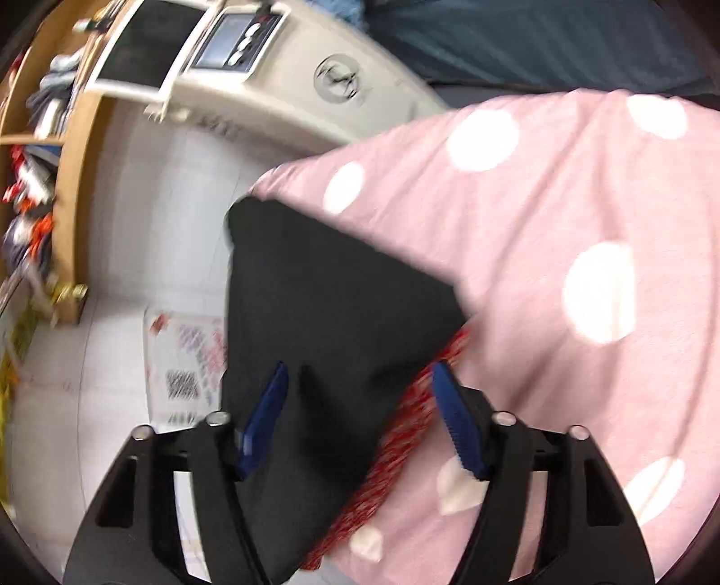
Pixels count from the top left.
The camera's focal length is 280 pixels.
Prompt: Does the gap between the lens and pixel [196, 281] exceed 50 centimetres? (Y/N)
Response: Y

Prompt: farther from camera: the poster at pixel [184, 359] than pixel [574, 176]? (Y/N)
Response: Y

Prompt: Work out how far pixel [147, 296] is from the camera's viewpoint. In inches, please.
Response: The depth is 40.3 inches.

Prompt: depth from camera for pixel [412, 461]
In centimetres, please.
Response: Roughly 22.6 centimetres.

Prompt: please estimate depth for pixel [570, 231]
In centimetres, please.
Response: Roughly 16.4 centimetres.

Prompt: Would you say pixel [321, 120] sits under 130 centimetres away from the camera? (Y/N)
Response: Y

